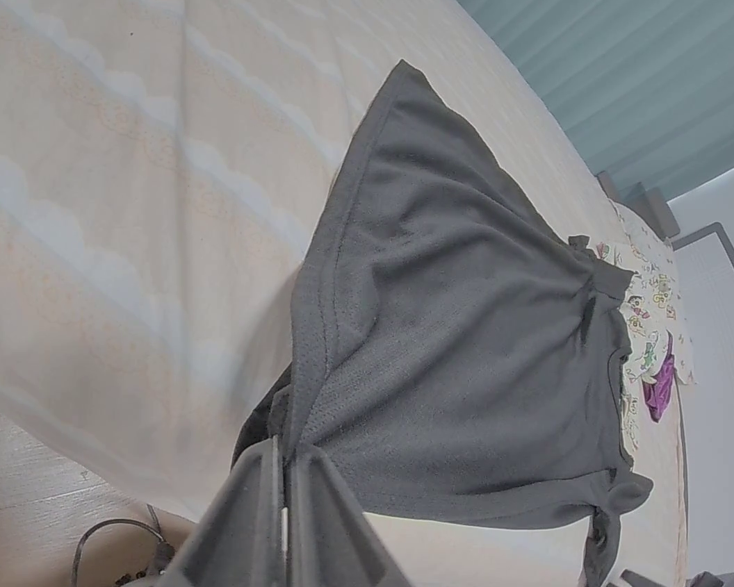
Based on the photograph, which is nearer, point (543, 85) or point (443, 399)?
point (443, 399)

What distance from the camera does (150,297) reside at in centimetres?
11.7

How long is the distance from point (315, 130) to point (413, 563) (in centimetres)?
26.0

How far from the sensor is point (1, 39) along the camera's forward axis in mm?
84

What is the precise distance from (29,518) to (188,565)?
51.5 centimetres

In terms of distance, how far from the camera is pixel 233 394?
0.433 ft

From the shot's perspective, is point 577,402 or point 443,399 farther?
point 577,402

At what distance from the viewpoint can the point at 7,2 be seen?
0.280 ft

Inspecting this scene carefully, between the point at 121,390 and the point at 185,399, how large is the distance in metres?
0.024

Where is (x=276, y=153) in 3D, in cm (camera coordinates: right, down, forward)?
(-4.7, -7.6, 18.2)

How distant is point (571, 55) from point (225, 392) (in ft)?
6.105

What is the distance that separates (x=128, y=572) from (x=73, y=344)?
0.489 m

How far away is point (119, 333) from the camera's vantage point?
0.356ft

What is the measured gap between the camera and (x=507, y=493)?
22.5 cm

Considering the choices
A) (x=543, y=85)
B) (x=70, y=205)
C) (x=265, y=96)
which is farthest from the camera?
(x=543, y=85)

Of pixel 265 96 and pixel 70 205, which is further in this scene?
pixel 265 96

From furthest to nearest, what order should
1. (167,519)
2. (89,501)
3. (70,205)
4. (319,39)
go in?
(167,519)
(89,501)
(319,39)
(70,205)

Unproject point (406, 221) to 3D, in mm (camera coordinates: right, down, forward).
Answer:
(27, -47, 238)

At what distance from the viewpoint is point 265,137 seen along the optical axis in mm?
180

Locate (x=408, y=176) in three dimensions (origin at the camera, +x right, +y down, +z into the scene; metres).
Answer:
(0.032, -0.084, 0.258)

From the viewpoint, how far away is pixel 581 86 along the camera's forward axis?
1414 millimetres

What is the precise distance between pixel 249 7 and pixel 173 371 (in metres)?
0.265

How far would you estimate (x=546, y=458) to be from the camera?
271mm
